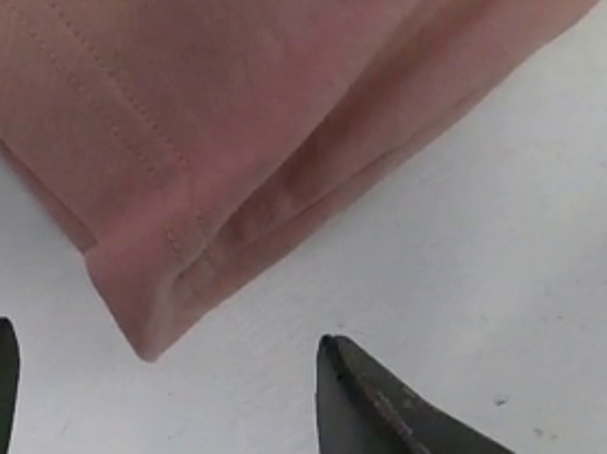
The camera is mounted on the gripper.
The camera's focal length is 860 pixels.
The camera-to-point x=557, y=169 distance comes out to 7.9 inches.
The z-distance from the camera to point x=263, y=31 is 6.7 inches.
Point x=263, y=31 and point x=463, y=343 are 3.7 inches apart.
